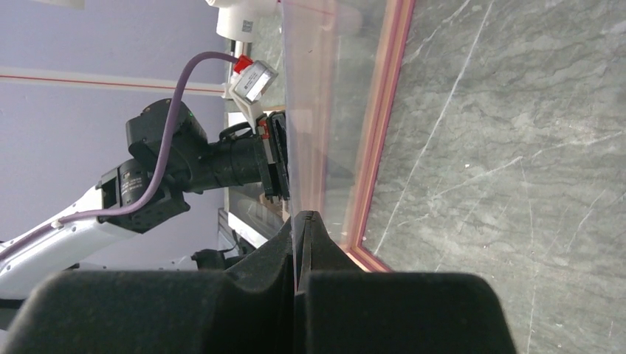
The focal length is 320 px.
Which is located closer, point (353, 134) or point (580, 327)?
point (580, 327)

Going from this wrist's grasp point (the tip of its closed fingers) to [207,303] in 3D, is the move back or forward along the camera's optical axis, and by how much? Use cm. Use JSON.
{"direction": "back", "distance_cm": 11.8}

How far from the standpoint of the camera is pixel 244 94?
0.338 m

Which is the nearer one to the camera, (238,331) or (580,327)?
(238,331)

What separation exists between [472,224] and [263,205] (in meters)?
0.467

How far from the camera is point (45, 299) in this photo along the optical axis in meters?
0.031

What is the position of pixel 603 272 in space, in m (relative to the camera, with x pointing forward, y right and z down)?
(0.212, 0.191, 0.065)

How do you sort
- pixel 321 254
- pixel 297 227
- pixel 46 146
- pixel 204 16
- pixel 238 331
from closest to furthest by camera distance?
1. pixel 238 331
2. pixel 321 254
3. pixel 297 227
4. pixel 46 146
5. pixel 204 16

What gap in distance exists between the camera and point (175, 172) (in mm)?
355

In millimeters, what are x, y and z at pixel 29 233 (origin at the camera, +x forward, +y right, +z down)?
(379, -346, 69)

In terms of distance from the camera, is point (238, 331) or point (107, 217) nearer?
point (238, 331)

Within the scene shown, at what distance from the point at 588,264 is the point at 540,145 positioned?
0.089 metres

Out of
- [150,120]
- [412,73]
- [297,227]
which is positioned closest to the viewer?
[297,227]

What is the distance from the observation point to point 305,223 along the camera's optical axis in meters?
0.121

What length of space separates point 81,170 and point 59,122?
11.6cm

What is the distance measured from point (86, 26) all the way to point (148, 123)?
0.578m

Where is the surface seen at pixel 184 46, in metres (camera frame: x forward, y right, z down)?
(0.806, -0.341, -0.328)

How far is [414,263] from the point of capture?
347 millimetres

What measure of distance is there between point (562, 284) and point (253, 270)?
25.4 cm

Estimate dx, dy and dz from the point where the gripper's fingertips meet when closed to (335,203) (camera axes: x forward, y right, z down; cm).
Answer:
(26.4, 2.7, 1.7)

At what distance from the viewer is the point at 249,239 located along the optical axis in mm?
752

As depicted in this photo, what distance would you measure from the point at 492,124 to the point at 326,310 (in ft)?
0.935

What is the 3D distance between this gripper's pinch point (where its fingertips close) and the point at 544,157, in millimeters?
199

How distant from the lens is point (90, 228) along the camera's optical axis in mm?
362

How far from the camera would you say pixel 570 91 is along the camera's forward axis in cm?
22.2

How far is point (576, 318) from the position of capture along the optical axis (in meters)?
0.226

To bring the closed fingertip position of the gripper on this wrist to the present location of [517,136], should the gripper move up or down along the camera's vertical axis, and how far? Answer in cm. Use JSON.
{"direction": "up", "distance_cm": 5.0}
